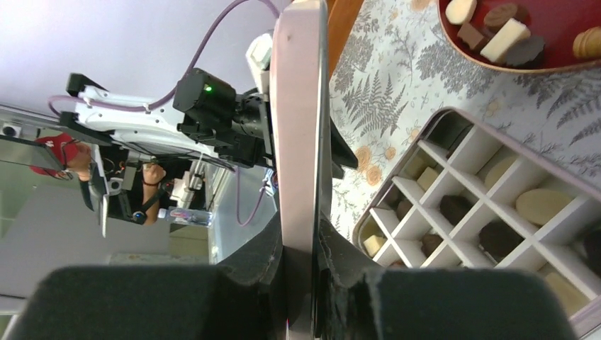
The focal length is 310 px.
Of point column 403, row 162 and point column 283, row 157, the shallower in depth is point column 283, row 157.
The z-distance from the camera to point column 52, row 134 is 32 inches.
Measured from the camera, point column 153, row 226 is 100 inches away.
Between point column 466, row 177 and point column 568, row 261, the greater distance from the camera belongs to point column 466, row 177.
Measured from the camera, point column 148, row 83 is 31 inches away.
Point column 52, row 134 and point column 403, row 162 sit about 37 inches from each other.
